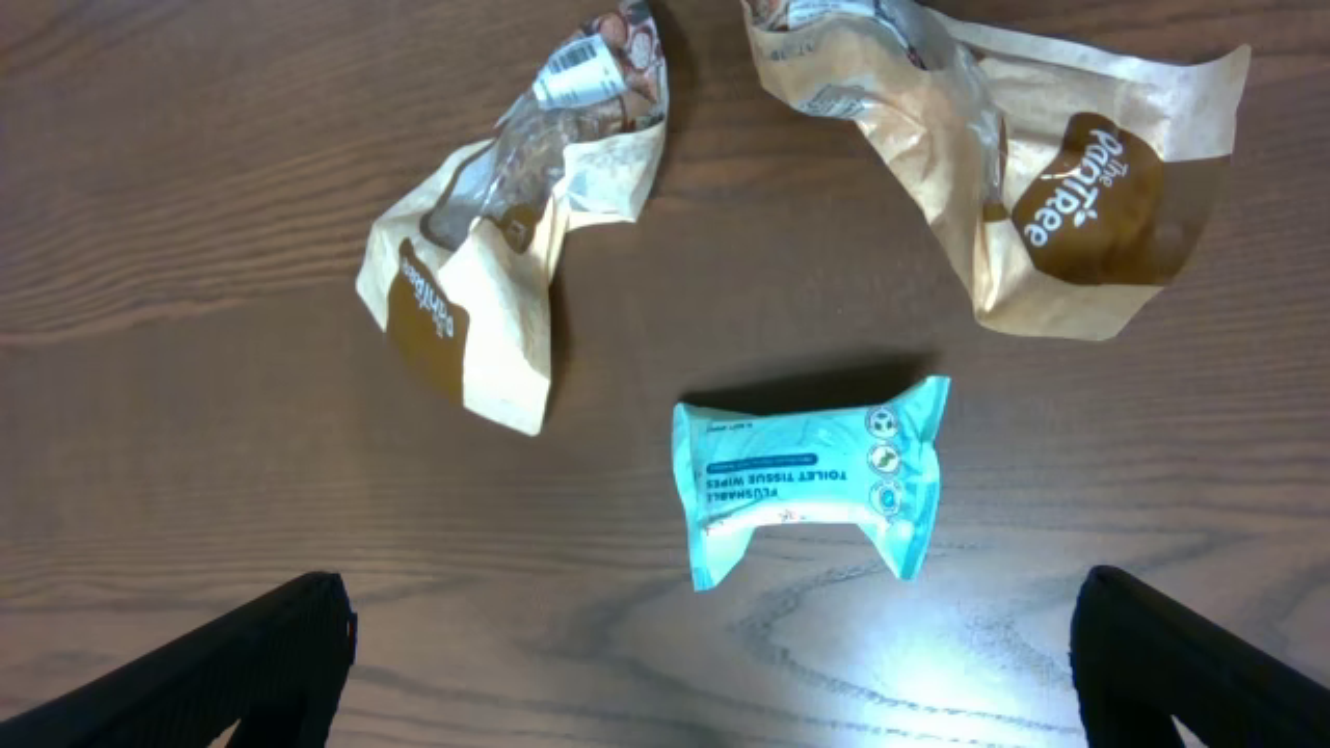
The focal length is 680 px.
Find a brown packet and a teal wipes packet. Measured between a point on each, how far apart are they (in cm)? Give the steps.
Brown packet: at (1050, 142), depth ~ 25.8 cm
Teal wipes packet: at (834, 466), depth ~ 27.6 cm
Gap in the image plane ~ 15.0 cm
Depth gap = 27.6 - 25.8 = 1.8 cm
Distance = sqrt(gap in the image plane**2 + depth gap**2) = sqrt(15.0**2 + 1.8**2) = 15.1 cm
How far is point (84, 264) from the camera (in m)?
0.463
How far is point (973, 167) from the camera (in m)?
0.251
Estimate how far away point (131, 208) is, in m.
0.450
